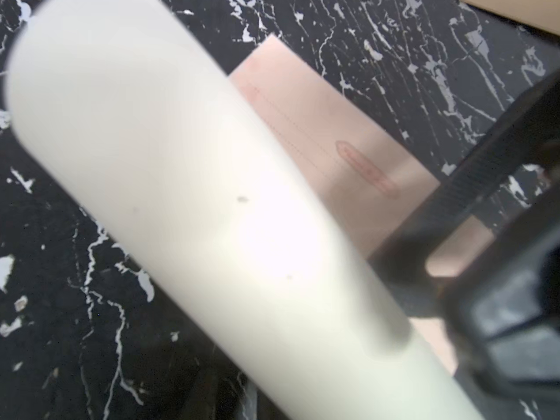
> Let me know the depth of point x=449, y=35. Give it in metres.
0.206 metres
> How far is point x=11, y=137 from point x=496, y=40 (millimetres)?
280 millimetres
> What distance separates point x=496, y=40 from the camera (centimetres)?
21.8 centimetres
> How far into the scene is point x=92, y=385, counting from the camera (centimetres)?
8.9 centimetres
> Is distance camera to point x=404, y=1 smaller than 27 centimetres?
yes
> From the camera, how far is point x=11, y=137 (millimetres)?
103 millimetres
